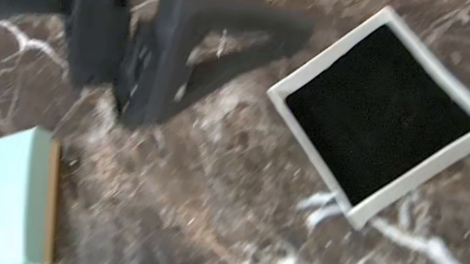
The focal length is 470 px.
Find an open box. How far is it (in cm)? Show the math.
Pixel: (425, 173)
Edges: (309, 160), (446, 69)
Size in pixels = sqrt((446 - 309)**2 + (160 - 69)**2) = 164 px
Physical size ~ 7.4 cm
Depth = focal length * physical size / size in pixels = 470 * 7.4 / 164 = 21.2 cm
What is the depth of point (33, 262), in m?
0.271
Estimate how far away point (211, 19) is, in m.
0.161
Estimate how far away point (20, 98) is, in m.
0.359
